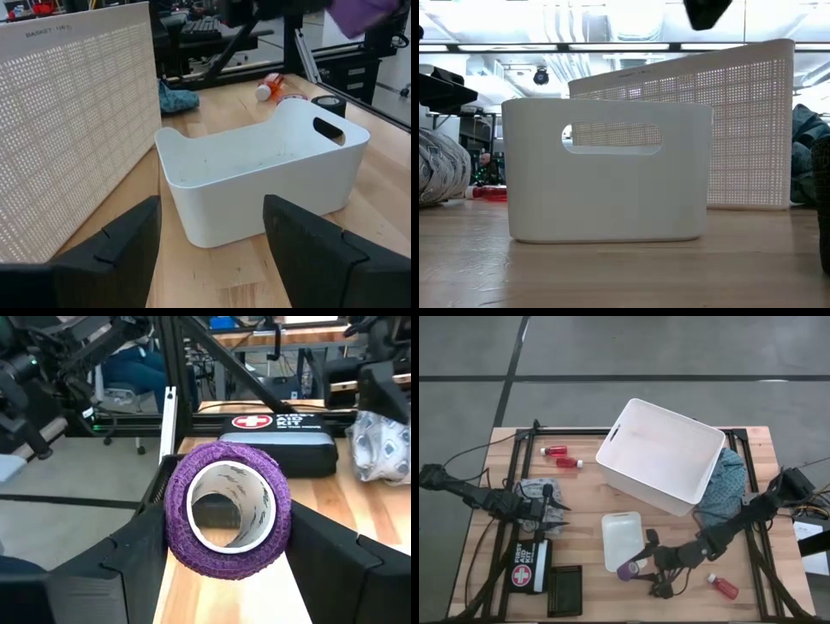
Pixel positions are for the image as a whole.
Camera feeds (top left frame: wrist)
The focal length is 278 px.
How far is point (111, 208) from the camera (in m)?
0.356
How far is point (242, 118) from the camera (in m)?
0.532
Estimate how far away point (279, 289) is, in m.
0.226
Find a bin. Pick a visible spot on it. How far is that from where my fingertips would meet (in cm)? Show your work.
Where the fingertips would meet: at (214, 205), depth ≈ 11.0 cm
Bin: at (264, 171), depth ≈ 23.5 cm
Forward = object depth - fingertip depth = 23.5 - 11.0 = 12.5 cm
Right of the fingertips ≈ 5.4 cm
Down from the fingertips ≈ -0.7 cm
Straight-line distance = sqrt(forward^2 + right^2 + down^2) = sqrt(12.5^2 + 5.4^2 + (-0.7)^2) = 13.6 cm
